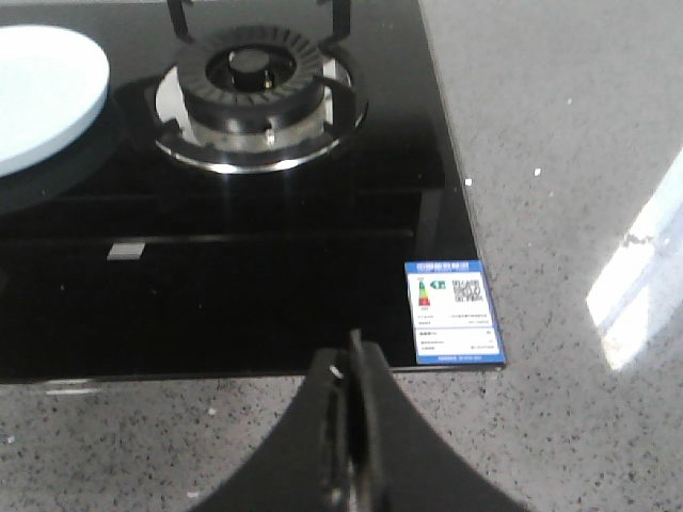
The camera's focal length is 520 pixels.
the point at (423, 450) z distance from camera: 74 mm
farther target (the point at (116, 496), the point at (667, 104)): the point at (667, 104)
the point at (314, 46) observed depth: 410 mm
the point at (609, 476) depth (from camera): 247 mm
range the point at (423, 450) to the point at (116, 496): 224 mm
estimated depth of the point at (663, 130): 398 mm
